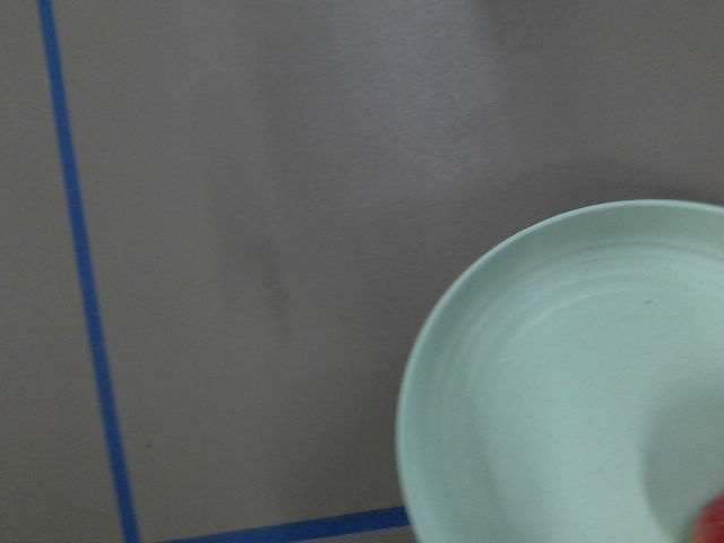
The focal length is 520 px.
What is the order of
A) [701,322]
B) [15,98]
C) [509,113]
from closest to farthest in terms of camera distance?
[701,322] → [509,113] → [15,98]

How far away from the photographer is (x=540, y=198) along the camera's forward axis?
0.267 metres

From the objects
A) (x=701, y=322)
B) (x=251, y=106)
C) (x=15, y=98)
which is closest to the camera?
(x=701, y=322)

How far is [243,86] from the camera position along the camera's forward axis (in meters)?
0.299

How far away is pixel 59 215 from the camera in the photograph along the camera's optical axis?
12.24 inches

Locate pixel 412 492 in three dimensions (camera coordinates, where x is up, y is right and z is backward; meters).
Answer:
(-0.104, 0.023, -0.243)

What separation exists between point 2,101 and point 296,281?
0.730 feet

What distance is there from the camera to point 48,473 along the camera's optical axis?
0.299 m

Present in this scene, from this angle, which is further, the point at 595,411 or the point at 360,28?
the point at 360,28

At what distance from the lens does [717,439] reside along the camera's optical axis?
23.9cm

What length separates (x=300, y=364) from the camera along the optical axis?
280mm

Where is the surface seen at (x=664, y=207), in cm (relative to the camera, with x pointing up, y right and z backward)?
(2.8, 13.4, -23.2)

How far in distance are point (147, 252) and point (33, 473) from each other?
0.473 ft

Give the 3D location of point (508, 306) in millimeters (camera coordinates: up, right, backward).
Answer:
(-18, 72, -256)

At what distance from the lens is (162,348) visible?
294 mm

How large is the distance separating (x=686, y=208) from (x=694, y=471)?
12.1cm

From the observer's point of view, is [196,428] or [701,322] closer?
[701,322]

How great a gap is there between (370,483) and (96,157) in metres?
0.243

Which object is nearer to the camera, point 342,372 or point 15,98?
point 342,372

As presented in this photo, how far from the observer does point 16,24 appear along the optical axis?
327mm

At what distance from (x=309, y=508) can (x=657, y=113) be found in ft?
0.884

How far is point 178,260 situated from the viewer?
0.972 feet

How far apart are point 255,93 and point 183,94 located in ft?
0.143
